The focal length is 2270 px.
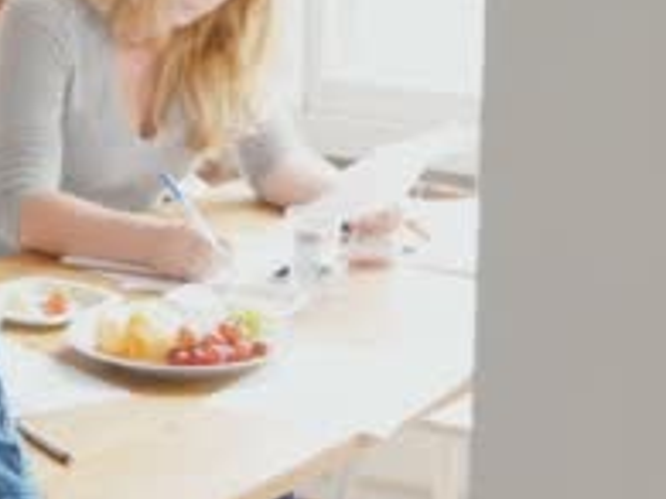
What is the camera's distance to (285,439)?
96.0 inches

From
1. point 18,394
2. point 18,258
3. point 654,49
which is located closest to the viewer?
point 654,49

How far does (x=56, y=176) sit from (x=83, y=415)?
72cm

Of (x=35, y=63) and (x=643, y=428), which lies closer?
(x=643, y=428)

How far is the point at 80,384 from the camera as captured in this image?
2.59 meters

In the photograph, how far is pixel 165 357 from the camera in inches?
103

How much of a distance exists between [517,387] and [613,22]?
0.12 metres

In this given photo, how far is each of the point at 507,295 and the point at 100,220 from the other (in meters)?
2.41

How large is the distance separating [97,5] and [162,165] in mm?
257

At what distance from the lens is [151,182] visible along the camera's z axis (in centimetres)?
329

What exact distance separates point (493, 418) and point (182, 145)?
263 cm

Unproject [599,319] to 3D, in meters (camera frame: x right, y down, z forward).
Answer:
(0.08, 0.02, 0.66)

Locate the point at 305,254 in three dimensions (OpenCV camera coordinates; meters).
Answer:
(-0.04, 0.01, 3.04)

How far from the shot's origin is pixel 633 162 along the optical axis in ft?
2.09

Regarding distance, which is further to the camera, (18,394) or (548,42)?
(18,394)

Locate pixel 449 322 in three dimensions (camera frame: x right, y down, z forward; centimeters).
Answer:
(15, 9, 291)

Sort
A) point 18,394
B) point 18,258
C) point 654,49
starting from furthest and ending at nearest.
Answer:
point 18,258
point 18,394
point 654,49

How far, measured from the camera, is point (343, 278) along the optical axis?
3.11 m

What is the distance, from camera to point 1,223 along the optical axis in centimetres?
312

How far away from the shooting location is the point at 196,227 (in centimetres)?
306

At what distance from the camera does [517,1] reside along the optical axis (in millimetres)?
644

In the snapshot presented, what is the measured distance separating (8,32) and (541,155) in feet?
8.43

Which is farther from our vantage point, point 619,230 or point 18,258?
point 18,258
